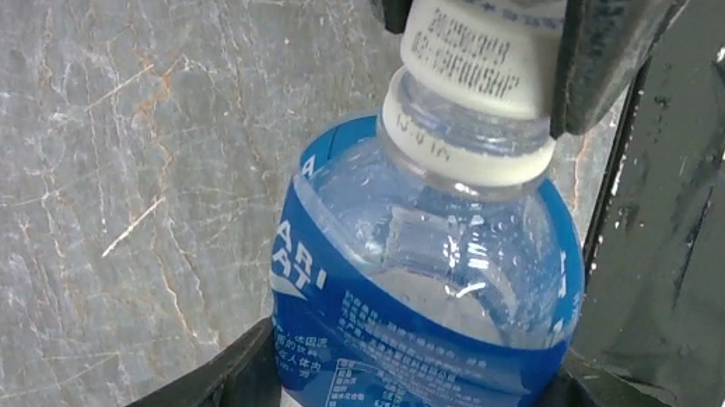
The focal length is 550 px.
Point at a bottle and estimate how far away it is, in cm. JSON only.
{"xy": [426, 276], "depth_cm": 10.0}
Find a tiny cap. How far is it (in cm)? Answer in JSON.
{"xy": [482, 35], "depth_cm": 7.4}
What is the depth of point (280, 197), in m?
0.38
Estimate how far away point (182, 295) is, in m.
0.40
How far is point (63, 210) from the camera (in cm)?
39.1
